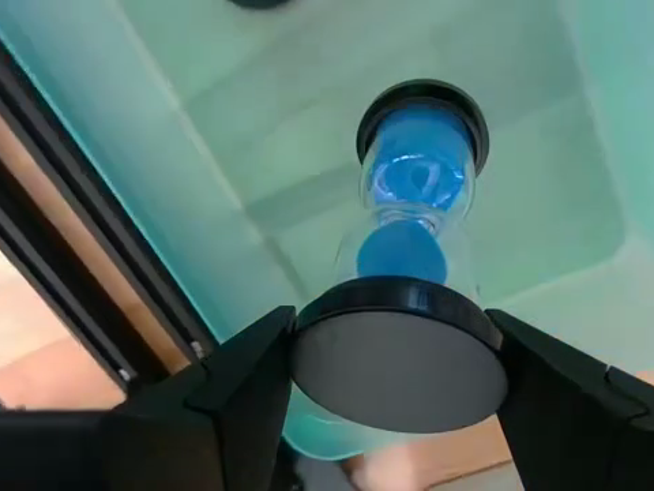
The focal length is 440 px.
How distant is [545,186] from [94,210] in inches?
8.69

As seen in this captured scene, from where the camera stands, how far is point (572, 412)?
0.218 ft

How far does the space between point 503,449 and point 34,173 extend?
315 millimetres

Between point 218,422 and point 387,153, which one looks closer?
point 218,422

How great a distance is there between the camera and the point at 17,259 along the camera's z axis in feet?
0.812

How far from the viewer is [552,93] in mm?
185

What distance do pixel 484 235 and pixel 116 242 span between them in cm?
18.8

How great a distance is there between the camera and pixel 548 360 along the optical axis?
0.074 m

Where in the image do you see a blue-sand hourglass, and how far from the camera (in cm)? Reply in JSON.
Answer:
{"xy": [403, 259], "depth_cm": 10.1}

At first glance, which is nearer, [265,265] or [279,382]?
[279,382]

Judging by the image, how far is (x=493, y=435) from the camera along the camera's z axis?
10.41 inches

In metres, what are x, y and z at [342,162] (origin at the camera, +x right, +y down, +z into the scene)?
(0.008, -0.039, 0.212)

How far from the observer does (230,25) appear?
195 mm

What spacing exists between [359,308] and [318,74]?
0.485ft

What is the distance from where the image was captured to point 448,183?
5.13 inches

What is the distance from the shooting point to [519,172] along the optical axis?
20.0 cm

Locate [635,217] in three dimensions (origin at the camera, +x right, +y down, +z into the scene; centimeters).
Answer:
(14.5, -1.3, 20.0)

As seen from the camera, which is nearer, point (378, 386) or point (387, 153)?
point (378, 386)
